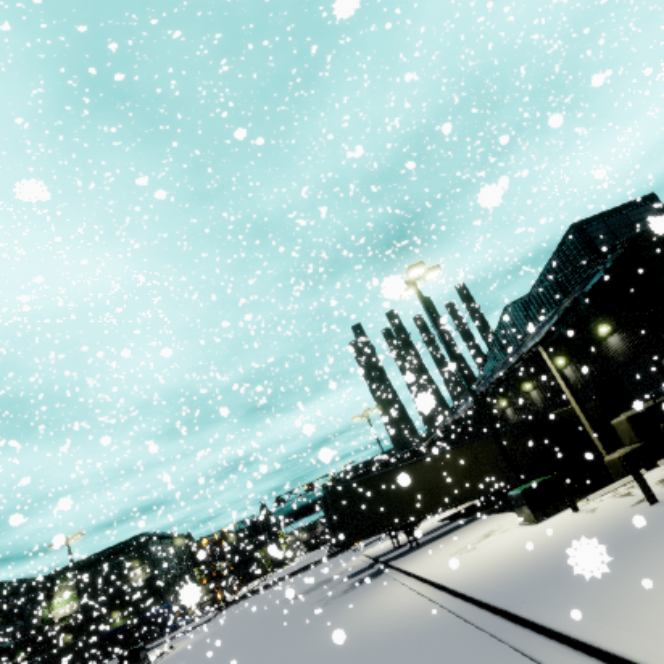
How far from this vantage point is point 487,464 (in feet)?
84.5

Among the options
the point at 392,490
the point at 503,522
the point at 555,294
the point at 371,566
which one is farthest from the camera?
the point at 371,566

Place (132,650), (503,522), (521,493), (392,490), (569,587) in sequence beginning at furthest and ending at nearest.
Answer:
(132,650), (392,490), (503,522), (521,493), (569,587)

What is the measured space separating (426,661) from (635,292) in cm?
1907

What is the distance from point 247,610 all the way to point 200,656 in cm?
1808

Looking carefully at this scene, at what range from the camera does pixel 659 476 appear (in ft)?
49.1

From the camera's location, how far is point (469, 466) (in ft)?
84.4

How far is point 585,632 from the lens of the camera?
6.09 meters

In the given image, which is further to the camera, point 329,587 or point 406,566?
point 329,587

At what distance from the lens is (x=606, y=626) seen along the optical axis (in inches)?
236

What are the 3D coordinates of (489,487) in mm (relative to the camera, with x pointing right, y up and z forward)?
(7856, -7811, 25356)

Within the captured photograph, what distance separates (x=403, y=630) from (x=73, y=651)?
178ft

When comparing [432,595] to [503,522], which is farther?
[503,522]

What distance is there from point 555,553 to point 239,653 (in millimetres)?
14731

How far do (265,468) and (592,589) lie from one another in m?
5.26

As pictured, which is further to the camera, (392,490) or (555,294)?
(555,294)

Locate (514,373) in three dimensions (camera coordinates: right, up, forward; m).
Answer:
(12.68, -2.94, 35.26)

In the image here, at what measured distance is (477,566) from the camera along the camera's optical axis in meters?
13.5

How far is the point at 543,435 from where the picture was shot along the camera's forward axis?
26.4 meters

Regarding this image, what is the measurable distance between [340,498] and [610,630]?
20.0 m

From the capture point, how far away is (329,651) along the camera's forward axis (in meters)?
13.0

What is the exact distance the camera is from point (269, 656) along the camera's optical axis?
1631 cm

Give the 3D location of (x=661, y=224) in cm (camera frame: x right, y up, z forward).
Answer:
(163, 52, 252)
